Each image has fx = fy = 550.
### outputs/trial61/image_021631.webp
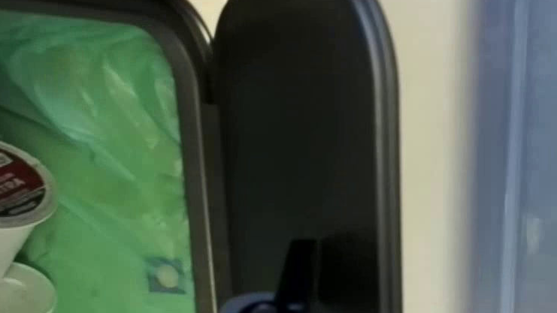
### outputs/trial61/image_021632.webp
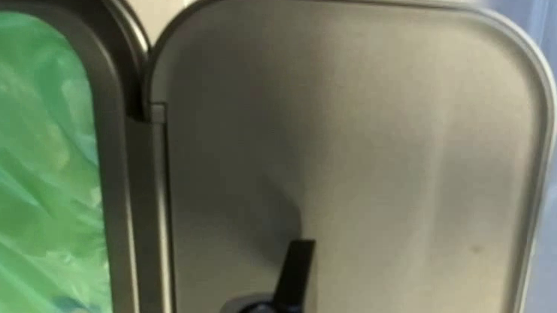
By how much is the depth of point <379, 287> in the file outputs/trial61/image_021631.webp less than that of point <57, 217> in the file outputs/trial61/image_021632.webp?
37 mm

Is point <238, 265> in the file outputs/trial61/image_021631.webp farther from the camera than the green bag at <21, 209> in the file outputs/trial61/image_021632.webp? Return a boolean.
true

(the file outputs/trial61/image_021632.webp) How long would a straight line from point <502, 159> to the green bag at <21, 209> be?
approximately 148 mm

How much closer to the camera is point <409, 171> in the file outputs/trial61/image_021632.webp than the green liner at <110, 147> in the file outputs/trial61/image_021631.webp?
89 mm

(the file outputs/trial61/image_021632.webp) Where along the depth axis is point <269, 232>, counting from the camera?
approximately 168 mm

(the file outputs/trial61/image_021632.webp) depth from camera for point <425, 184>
approximately 150 mm

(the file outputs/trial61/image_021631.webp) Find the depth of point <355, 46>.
approximately 147 mm

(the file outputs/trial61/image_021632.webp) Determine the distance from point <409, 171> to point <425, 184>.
approximately 6 mm

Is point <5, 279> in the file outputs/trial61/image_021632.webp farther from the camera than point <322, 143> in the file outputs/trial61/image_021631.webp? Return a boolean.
true

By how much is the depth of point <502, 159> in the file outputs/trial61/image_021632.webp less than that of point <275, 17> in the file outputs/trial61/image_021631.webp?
34 mm

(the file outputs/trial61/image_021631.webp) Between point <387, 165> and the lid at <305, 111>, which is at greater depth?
the lid at <305, 111>

